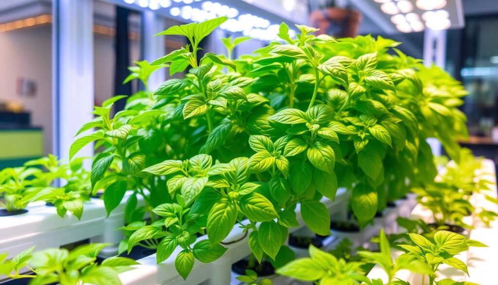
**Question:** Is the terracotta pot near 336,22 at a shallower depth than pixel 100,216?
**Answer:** No.

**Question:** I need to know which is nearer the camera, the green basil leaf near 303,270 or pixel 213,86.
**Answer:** The green basil leaf near 303,270 sits closer.

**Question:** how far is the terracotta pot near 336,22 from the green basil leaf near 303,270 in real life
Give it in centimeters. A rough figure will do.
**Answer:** I'd say 95 centimeters.

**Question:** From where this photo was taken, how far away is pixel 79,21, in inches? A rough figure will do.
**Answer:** Maybe 57 inches.

